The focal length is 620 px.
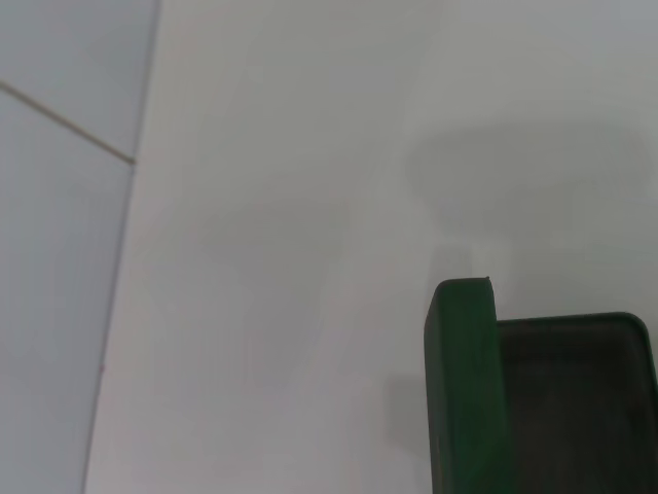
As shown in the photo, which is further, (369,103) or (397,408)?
(369,103)

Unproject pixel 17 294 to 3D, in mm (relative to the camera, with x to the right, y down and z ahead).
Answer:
(-173, 26, 360)

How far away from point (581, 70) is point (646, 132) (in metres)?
0.048

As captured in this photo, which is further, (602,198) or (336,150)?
(336,150)

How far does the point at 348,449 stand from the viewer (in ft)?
1.010

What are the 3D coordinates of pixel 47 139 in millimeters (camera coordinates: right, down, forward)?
(-170, -69, 392)

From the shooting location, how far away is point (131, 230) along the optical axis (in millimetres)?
444

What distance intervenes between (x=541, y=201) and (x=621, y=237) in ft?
0.133

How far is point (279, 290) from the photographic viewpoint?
0.368 meters

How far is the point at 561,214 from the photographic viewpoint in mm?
294

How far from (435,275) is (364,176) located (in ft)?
0.258

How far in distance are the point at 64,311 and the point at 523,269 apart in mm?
269

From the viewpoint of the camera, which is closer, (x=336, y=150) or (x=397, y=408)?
(x=397, y=408)

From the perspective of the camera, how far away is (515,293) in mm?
293

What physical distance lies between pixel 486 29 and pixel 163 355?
0.273m

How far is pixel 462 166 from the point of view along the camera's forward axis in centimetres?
33.4

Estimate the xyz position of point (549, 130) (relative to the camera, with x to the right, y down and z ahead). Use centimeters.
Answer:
(11.4, -6.0, 31.7)

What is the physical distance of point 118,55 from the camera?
0.452 meters

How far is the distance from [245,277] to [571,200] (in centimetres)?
19.1

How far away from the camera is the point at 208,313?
391 mm

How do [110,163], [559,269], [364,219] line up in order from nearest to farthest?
[559,269]
[364,219]
[110,163]

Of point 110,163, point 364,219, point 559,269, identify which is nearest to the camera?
point 559,269

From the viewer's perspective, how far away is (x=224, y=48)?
46.5cm
